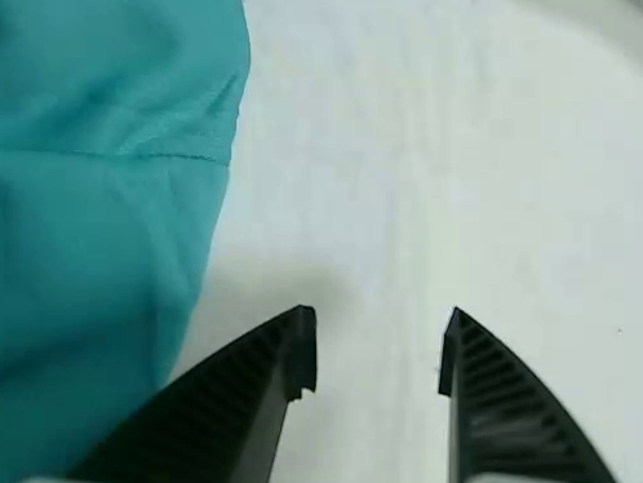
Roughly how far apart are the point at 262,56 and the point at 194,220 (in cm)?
4.9

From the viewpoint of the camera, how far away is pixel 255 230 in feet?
0.497

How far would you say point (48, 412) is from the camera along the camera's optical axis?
0.438 feet

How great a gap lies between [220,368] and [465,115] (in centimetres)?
10.7

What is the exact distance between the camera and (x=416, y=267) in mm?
161

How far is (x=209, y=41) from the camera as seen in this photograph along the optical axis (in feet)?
0.492

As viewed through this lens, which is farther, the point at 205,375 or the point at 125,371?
the point at 125,371

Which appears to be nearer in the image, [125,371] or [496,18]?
[125,371]

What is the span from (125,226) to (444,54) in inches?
4.08

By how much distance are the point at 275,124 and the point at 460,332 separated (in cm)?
7.6

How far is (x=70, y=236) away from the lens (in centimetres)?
13.8

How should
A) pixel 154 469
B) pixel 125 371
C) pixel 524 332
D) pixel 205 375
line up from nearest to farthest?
pixel 154 469 → pixel 205 375 → pixel 125 371 → pixel 524 332

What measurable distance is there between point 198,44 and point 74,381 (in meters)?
0.086

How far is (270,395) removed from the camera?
0.106 m

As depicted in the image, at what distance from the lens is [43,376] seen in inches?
5.28

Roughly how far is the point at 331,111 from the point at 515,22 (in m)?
0.070

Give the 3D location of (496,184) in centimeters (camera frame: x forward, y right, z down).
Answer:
(17.1, 5.2, -1.7)

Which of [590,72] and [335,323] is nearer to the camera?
[335,323]

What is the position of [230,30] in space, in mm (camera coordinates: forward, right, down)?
(152, -23, -55)

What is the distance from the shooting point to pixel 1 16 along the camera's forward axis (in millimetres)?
135

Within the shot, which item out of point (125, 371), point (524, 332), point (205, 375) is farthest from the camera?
point (524, 332)

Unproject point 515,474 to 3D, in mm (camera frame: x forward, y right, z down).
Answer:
(80, 27, 32)

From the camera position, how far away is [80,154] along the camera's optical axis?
0.463 feet
